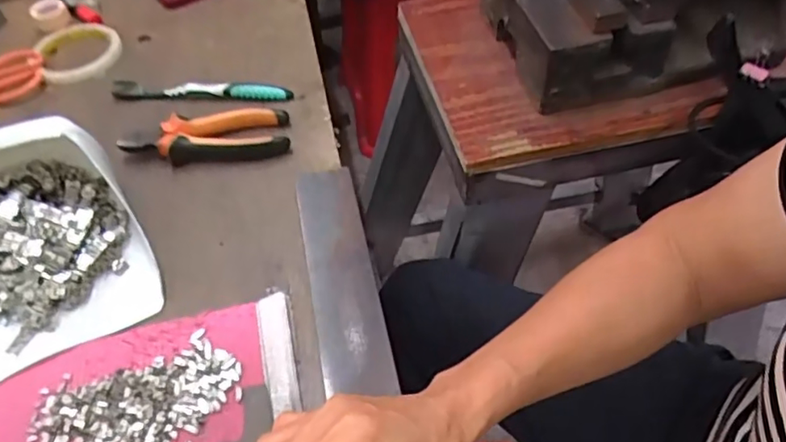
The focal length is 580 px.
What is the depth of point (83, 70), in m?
0.647
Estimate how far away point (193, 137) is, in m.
0.524
